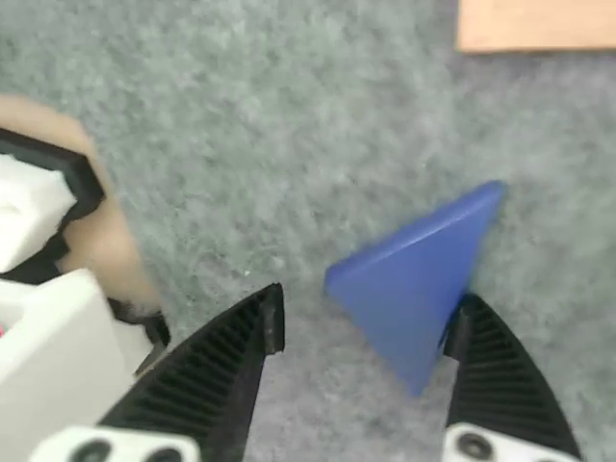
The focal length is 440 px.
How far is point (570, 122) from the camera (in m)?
0.095
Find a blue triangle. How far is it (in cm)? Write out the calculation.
Position in the image: (400, 288)
Edge pixels: (363, 251), (464, 291)
Size in pixels = √((464 − 363)² + (291 − 251)²) = 109 px
True size ≈ 2.7 cm
Depth = focal length × true size / size in pixels = 440 × 2.7 / 109 = 10.9 cm
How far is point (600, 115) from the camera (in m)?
0.093
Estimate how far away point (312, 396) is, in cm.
14.4
